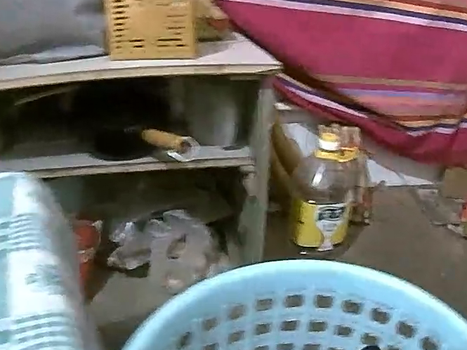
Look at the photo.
Would a gripper nudging the bottle near [324, 183] straight to the image's vertical midline push it left or right?
[A] right [B] left
Answer: [B] left
Where should a robot be, right or left of the bottle near [324, 183], to push it away from the side edge of the picture it's nearest?
[A] right [B] left
Answer: [A] right
